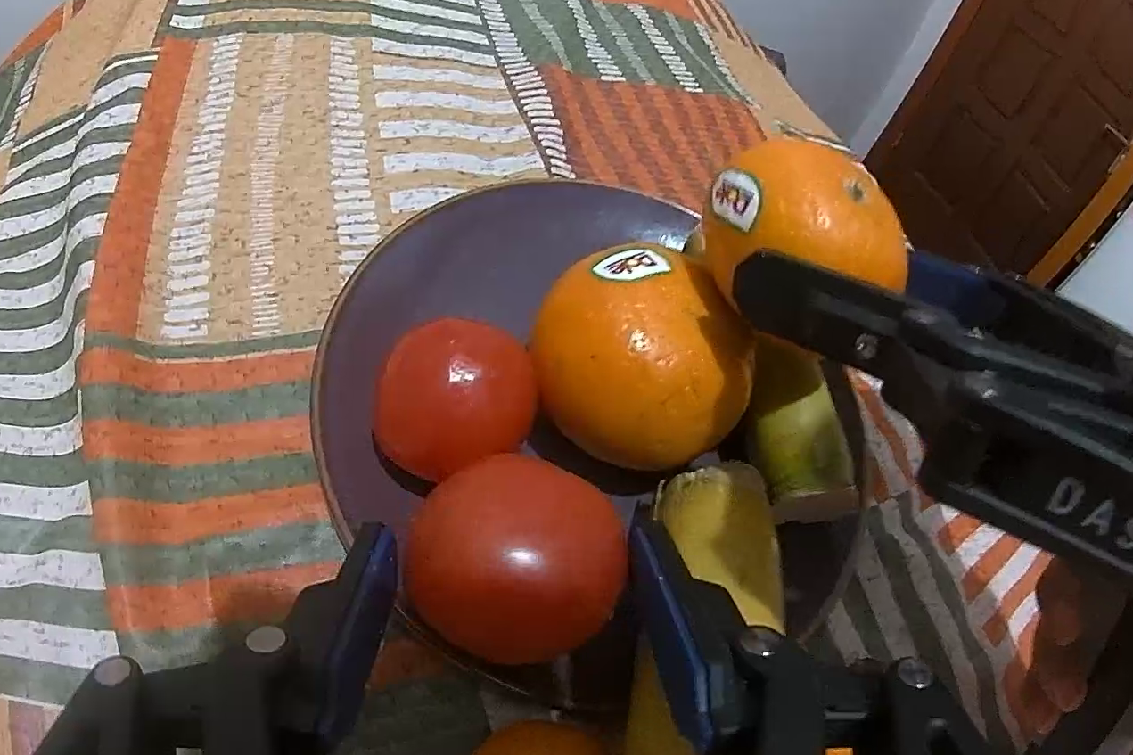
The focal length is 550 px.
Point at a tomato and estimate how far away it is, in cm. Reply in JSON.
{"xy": [516, 554], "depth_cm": 9.8}
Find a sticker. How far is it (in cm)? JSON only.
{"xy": [630, 265], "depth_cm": 14.2}
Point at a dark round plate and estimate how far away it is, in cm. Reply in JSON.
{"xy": [487, 253], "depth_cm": 19.4}
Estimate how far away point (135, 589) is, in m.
0.11
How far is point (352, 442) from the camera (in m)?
0.15
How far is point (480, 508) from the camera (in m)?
0.10
